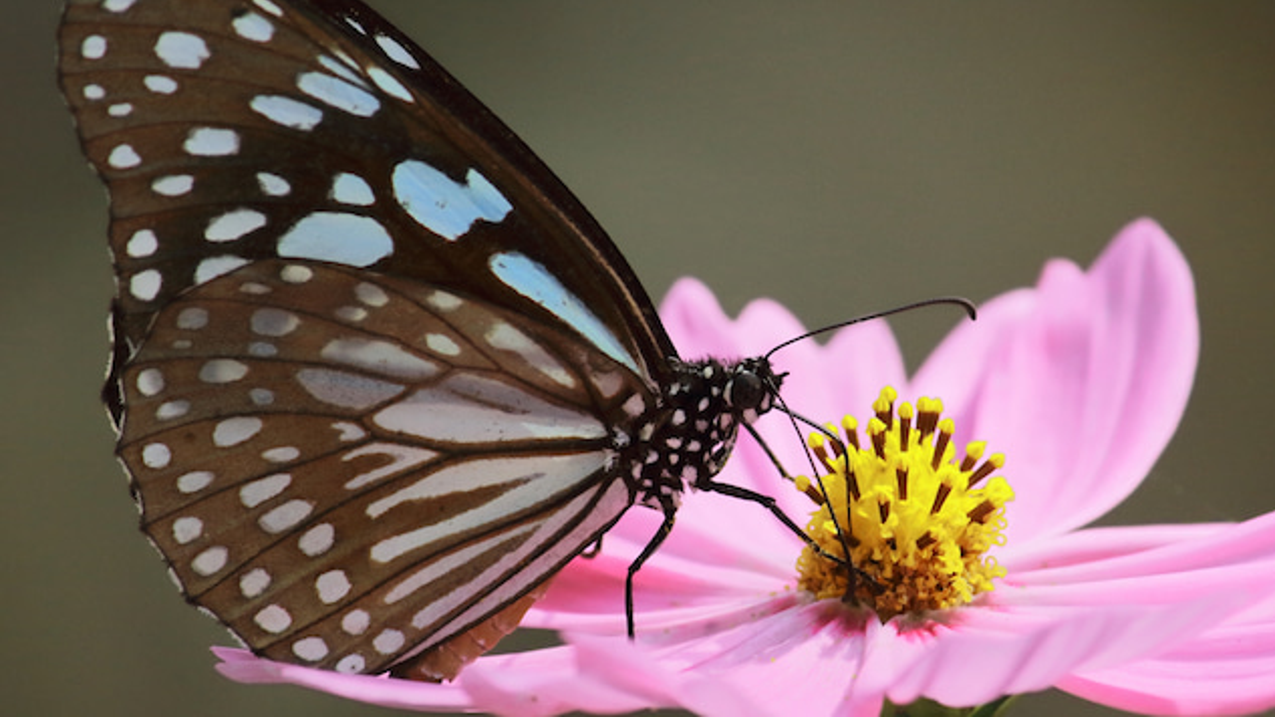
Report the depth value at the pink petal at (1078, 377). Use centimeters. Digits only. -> 13.4
